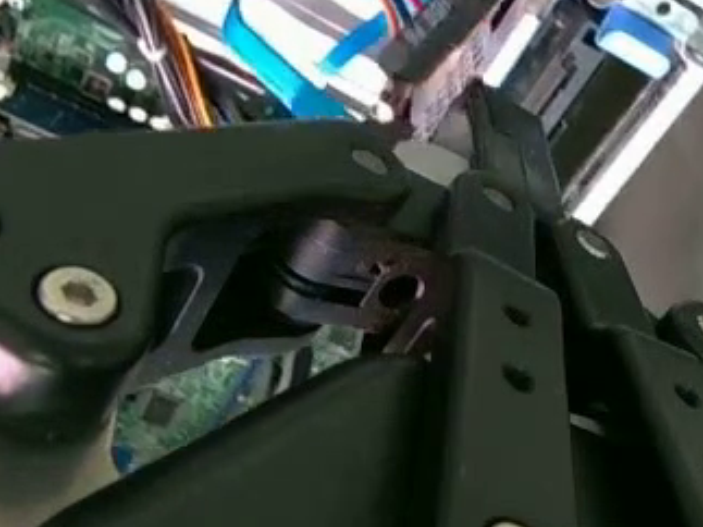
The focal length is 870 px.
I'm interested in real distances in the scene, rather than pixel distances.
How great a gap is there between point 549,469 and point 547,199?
2.75 inches

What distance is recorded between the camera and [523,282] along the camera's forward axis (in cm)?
10.2

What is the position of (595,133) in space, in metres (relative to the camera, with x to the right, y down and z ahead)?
(0.059, -0.031, 0.204)

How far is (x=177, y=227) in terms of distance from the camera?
9.1cm

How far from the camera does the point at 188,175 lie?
0.316 ft

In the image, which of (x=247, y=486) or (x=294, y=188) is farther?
(x=294, y=188)

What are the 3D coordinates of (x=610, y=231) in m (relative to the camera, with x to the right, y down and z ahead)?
(0.103, -0.012, 0.336)

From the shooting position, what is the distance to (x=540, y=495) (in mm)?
74

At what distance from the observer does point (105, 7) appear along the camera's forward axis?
0.27m

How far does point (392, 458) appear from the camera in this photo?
0.08 m

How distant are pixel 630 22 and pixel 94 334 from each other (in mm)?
146

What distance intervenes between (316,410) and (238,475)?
1.2 cm

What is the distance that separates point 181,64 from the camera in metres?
0.29

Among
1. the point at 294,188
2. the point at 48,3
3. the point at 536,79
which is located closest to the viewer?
the point at 294,188

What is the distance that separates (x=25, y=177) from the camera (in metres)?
0.09

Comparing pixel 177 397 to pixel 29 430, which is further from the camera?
pixel 177 397

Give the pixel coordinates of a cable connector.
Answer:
(427,57)

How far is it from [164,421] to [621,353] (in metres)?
0.39
